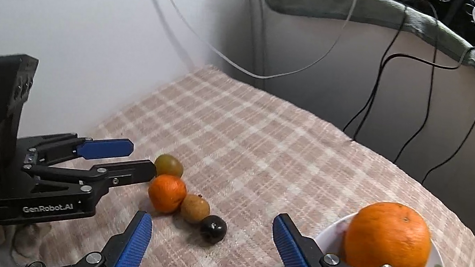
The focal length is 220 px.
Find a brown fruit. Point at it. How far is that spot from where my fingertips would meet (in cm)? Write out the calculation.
Where the fingertips would meet: at (212, 219), depth ≈ 12.9 cm
Brown fruit: at (194, 208), depth ≈ 19.4 cm
Forward = object depth − fingertip depth = 19.4 − 12.9 = 6.5 cm
Right of the fingertips ≈ -1.6 cm
Down from the fingertips ≈ 0.7 cm
Straight-line distance = √(forward² + right² + down²) = √(6.5² + (-1.6)² + 0.7²) = 6.7 cm
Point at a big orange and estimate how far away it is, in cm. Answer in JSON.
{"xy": [386, 233], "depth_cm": 9.5}
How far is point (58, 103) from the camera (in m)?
0.280
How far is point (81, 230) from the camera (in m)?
0.206
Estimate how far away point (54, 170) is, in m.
0.121
